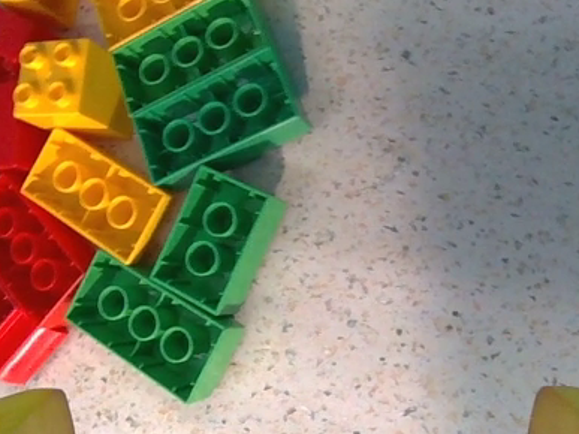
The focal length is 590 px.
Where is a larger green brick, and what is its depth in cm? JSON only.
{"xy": [184, 347], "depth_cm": 22.3}
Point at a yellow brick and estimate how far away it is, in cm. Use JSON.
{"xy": [68, 89], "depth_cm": 22.7}
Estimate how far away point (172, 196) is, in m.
0.245
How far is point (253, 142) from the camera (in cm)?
22.1
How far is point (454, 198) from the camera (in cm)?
21.6
